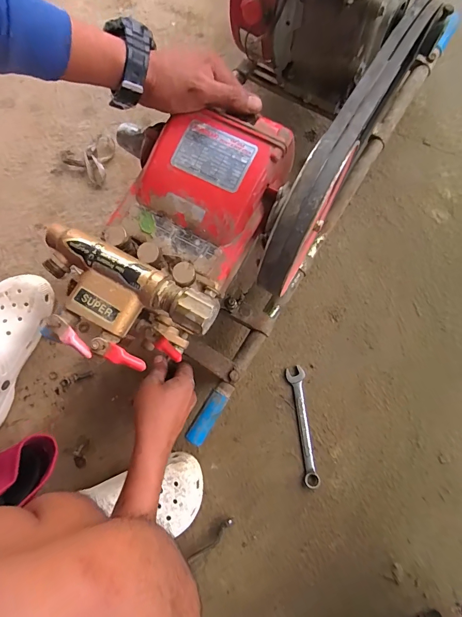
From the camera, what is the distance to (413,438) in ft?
1.76

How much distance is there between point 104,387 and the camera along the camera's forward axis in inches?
22.84

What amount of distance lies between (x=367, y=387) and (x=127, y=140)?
49.4cm

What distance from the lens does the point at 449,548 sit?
0.51 m

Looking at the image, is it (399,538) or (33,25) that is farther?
(399,538)

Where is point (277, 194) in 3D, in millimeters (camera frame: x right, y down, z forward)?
(49, -120, 364)

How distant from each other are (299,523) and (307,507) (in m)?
0.03

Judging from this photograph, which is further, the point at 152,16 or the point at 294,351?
the point at 152,16

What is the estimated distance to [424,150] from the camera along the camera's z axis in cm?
63.8

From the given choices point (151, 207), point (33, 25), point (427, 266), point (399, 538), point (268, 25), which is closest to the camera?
point (33, 25)

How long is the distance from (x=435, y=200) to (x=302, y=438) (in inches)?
18.69

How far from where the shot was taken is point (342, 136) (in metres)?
0.32

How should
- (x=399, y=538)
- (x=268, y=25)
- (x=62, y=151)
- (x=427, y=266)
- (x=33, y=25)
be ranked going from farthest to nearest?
1. (x=62, y=151)
2. (x=427, y=266)
3. (x=399, y=538)
4. (x=268, y=25)
5. (x=33, y=25)

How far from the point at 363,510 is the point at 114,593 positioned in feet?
1.65

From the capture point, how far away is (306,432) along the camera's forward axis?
544mm

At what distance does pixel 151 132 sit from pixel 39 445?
1.138ft

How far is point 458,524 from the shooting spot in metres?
0.51

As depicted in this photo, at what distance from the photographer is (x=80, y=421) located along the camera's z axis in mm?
566

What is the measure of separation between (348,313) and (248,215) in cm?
30.0

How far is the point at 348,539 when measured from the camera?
51.4 centimetres

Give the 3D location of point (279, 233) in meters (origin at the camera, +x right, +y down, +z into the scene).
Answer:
(0.045, -0.070, 0.319)

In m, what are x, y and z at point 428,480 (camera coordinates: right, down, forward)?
(0.298, 0.259, 0.521)

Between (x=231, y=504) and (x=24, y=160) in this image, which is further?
(x=24, y=160)
